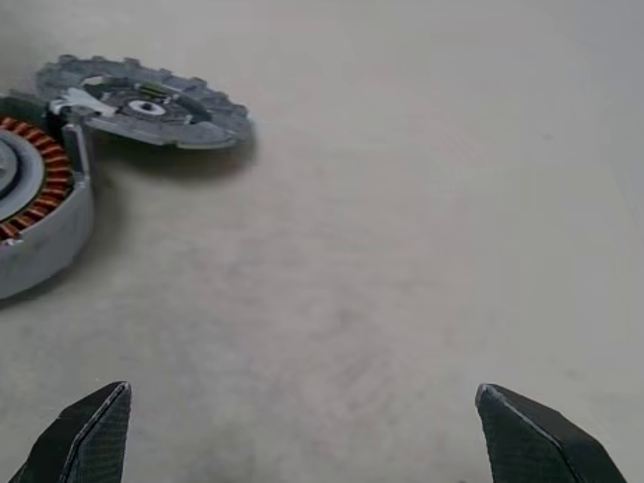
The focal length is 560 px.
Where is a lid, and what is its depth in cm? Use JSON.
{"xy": [132, 99], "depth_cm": 22.1}
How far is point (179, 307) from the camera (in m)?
0.172
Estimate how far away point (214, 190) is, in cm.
21.1
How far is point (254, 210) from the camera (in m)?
0.206
